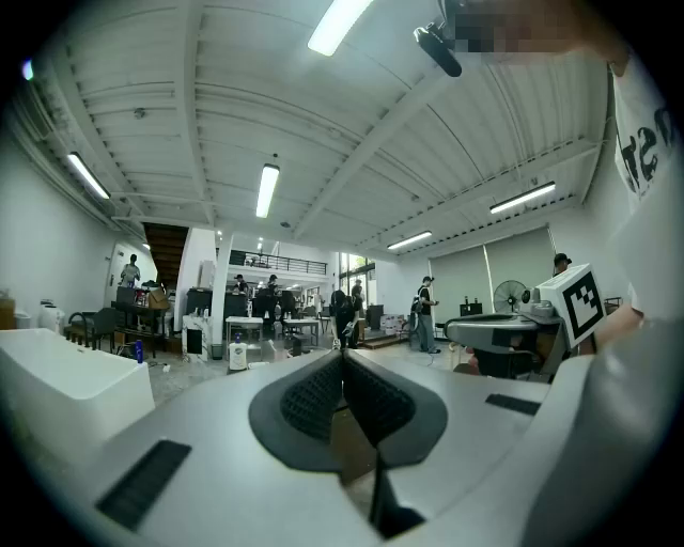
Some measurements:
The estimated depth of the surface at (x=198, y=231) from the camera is 340 centimetres.
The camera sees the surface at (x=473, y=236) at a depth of 396 centimetres.
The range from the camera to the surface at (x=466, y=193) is 240 centimetres.
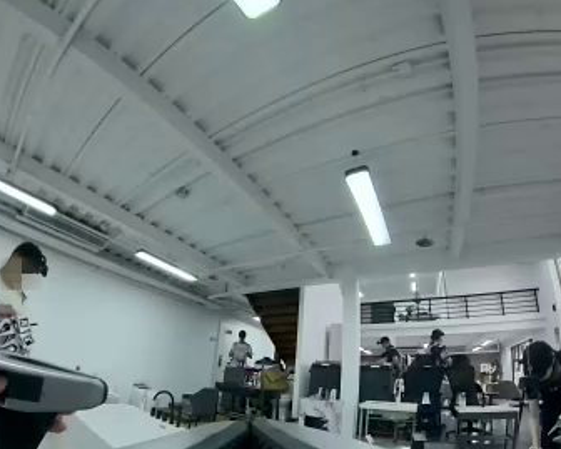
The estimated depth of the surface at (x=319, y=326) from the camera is 504 centimetres.
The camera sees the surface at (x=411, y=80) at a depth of 181 centimetres.
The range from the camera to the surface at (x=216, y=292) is 558 centimetres.
